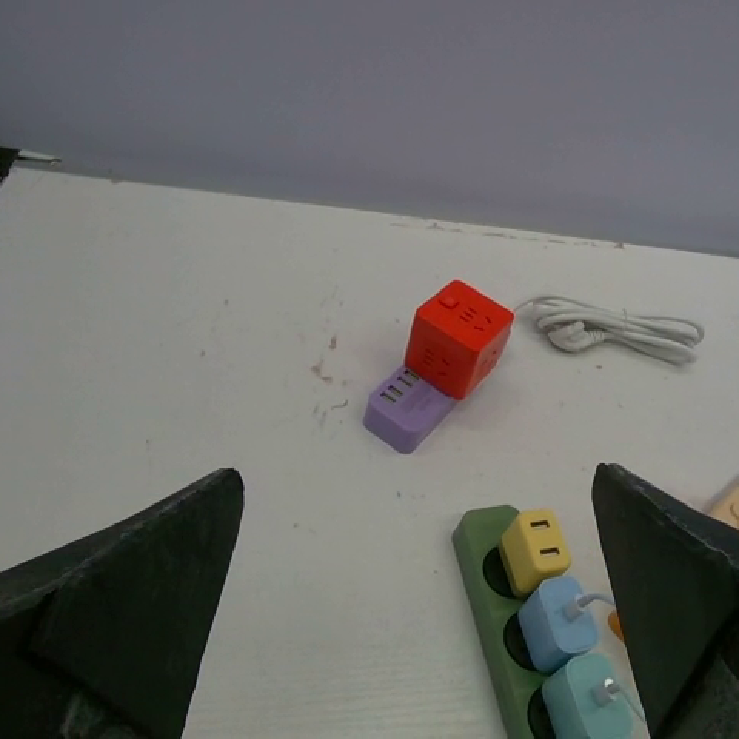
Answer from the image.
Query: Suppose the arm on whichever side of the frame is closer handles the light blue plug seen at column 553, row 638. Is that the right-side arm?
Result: yes
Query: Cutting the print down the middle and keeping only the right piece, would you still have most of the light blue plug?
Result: yes
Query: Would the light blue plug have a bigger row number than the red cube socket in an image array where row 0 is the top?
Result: yes
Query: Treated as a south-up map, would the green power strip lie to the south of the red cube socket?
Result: no
